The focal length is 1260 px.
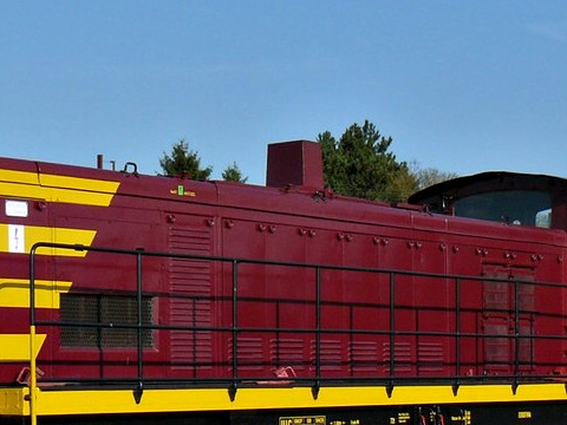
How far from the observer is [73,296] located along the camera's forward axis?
895 centimetres

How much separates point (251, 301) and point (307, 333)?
1.80ft

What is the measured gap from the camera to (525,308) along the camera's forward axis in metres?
13.0

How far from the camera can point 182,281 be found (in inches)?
387

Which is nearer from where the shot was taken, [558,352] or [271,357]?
[271,357]

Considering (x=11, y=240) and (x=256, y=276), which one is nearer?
(x=11, y=240)

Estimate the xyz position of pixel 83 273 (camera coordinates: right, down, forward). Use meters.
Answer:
(-1.44, 0.44, 9.01)

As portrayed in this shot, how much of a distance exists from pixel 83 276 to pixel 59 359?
0.62m

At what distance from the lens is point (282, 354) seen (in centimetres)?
1055

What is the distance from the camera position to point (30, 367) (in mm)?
7899

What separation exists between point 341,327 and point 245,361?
3.80 feet

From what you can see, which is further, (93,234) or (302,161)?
(302,161)

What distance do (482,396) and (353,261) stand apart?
168cm

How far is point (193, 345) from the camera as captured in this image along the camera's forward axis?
9847mm

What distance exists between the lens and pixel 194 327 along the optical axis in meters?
8.69

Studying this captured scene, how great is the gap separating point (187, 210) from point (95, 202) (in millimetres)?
961

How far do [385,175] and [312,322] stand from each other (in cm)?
2542

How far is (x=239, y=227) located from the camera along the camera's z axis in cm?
1035

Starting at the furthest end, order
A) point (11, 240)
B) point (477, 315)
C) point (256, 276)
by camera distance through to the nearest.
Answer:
point (477, 315) > point (256, 276) > point (11, 240)

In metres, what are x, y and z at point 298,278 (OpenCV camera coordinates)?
(0.13, 0.56, 10.79)

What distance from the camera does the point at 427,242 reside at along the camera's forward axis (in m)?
12.1

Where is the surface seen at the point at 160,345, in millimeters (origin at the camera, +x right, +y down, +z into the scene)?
(-946, 1019, 9592)

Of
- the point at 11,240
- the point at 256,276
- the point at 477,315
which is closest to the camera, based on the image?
the point at 11,240
